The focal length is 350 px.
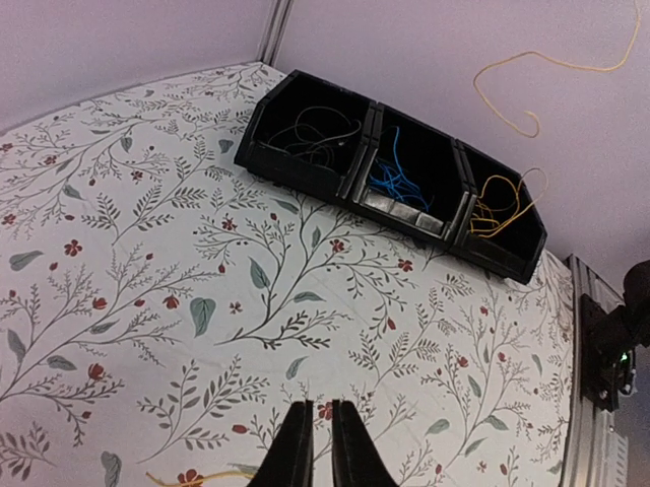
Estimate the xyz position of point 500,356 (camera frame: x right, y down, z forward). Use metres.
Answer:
(0.182, 0.120, 0.307)

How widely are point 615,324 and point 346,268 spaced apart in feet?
1.21

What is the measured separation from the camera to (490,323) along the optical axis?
33.5 cm

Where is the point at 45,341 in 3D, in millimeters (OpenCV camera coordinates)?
(-191, 71, 179)

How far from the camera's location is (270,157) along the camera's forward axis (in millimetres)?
336

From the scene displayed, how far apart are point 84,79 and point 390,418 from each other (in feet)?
1.79

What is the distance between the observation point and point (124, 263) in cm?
24.5

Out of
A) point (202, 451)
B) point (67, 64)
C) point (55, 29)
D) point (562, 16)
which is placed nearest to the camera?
point (202, 451)

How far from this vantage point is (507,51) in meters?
0.44

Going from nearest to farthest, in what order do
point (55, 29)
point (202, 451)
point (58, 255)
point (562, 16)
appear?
point (202, 451), point (58, 255), point (55, 29), point (562, 16)

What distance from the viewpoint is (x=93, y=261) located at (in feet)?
0.77

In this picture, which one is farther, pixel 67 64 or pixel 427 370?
pixel 67 64

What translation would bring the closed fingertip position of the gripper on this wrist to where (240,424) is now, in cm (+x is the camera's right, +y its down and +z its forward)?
(-5.3, 6.8, 10.4)

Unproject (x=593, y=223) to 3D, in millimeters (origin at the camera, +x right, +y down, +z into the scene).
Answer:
(485, -27, 487)

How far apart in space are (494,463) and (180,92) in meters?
0.58

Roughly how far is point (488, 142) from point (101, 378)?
2.023ft

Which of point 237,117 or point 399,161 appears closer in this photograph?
point 237,117

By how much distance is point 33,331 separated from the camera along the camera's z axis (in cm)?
17.9

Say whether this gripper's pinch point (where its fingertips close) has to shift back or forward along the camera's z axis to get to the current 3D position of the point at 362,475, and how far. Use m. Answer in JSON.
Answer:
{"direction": "back", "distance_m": 0.037}

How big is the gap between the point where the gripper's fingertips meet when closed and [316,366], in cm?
15.7

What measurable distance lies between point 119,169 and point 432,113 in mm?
503

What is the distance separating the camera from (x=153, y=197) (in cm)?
30.1

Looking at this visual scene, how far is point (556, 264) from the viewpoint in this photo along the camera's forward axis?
48.0 cm

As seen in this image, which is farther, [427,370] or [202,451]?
[427,370]

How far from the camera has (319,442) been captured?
0.20 metres

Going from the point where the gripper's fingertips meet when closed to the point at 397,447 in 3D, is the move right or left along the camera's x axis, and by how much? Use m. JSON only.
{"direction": "right", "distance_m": 0.055}

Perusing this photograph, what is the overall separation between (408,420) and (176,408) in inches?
6.62
